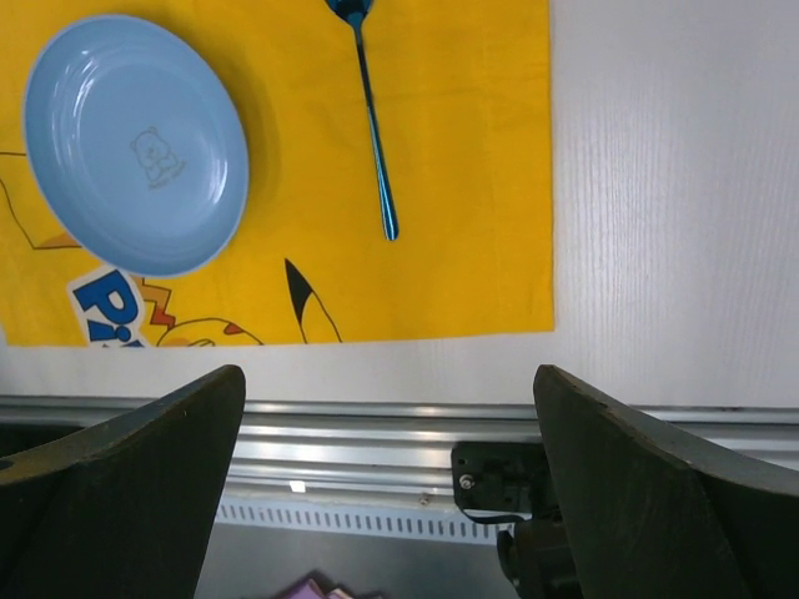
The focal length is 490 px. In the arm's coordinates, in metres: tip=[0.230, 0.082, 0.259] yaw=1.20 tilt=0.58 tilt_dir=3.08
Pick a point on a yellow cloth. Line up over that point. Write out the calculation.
Yellow cloth: at (458, 69)
Going straight down, the gripper lands at: (454, 231)
Gap right in the picture: about -0.002 m
Gap up in the picture: about 0.115 m
Picture right, in the arm's axes = (cos(yaw), sin(yaw)) = (cos(1.20), sin(1.20)) = (0.362, 0.932)
Picture up, in the arm's axes = (-sin(yaw), cos(yaw)) = (-0.932, 0.362)
Move = gap right * picture right + gap up * picture up = -0.002 * (0.362, 0.932) + 0.115 * (-0.932, 0.362) = (-0.108, 0.040) m
Target = tip + move = (0.230, 0.082) + (-0.108, 0.040) = (0.122, 0.122) m
Distance to move = sqrt((-0.108)^2 + 0.040^2) = 0.115 m
Lined up already (within 0.02 m)? 0.115 >= 0.02, so no
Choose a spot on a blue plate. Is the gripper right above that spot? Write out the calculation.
Blue plate: at (134, 134)
Going straight down, the gripper lands at: (454, 231)
Gap right in the picture: about -0.267 m
Gap up in the picture: about 0.070 m
Picture right, in the arm's axes = (cos(yaw), sin(yaw)) = (cos(1.20), sin(1.20)) = (0.362, 0.932)
Picture up, in the arm's axes = (-sin(yaw), cos(yaw)) = (-0.932, 0.362)
Move = gap right * picture right + gap up * picture up = -0.267 * (0.362, 0.932) + 0.070 * (-0.932, 0.362) = (-0.162, -0.224) m
Target = tip + move = (0.230, 0.082) + (-0.162, -0.224) = (0.068, -0.142) m
Distance to move = sqrt((-0.162)^2 + (-0.224)^2) = 0.276 m
Lined up (within 0.02 m)? 0.276 >= 0.02, so no
